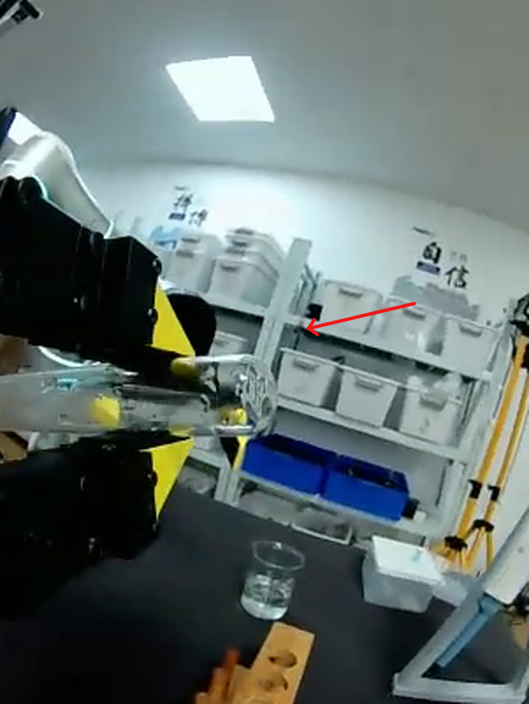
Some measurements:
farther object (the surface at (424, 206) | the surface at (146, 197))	The surface at (146, 197)
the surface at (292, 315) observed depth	2.06 m
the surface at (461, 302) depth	2.19 m
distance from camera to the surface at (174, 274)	2.20 m
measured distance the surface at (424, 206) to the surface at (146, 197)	2.33 m
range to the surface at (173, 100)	2.18 m
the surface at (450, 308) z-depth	2.21 m
